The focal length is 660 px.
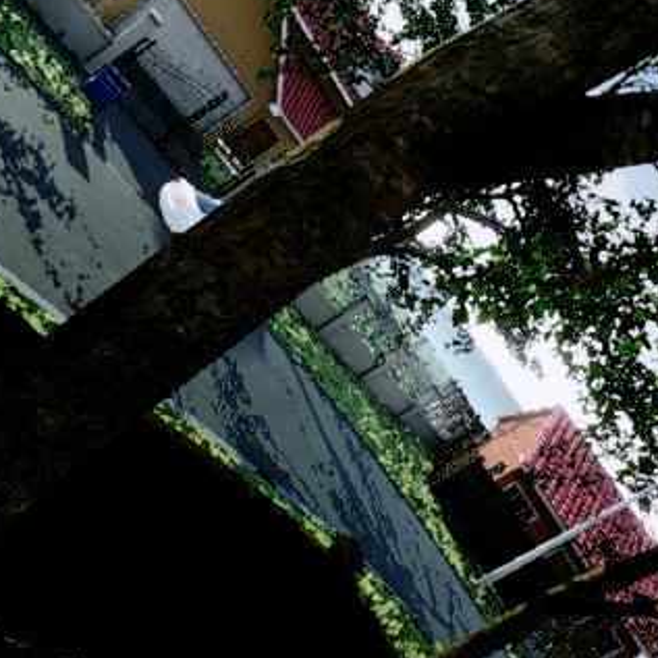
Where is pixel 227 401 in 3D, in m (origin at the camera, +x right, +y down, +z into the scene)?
(-2.11, 1.40, 13.64)

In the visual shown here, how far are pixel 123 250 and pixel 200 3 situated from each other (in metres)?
12.4

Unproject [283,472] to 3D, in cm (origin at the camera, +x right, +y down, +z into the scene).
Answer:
(-101, 293, 1436)

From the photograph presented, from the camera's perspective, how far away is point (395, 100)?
2.32m

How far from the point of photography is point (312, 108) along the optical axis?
98.9 ft

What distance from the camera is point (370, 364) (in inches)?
1136

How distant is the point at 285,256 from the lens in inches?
95.1

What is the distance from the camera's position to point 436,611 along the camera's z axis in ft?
63.2

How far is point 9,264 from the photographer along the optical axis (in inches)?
355

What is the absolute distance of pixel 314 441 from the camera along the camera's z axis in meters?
17.7

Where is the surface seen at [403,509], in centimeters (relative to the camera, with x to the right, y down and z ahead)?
(239, 581, 2279)

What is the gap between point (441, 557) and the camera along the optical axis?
23.9m

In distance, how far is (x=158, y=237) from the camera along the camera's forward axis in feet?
50.9

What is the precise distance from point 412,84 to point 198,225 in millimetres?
960

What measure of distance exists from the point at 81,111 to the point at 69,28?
3.29 meters

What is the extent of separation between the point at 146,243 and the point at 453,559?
17.2 meters

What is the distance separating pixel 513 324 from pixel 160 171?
46.1 feet
